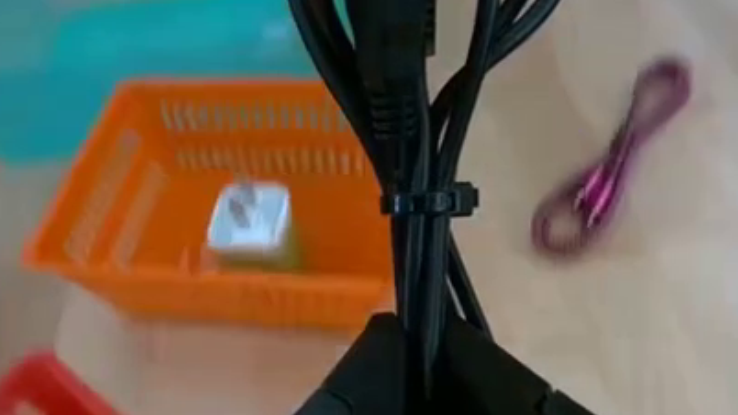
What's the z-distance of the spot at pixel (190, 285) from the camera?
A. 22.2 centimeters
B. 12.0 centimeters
A. 22.2 centimeters
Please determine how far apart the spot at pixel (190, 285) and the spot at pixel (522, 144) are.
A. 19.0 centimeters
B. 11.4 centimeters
A. 19.0 centimeters
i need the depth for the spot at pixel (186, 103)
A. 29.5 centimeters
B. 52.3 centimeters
A. 29.5 centimeters
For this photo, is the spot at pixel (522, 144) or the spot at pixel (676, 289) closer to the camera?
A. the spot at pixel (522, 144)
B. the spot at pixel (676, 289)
B. the spot at pixel (676, 289)
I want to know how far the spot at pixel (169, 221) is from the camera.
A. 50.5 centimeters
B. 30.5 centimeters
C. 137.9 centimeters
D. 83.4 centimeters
B. 30.5 centimeters
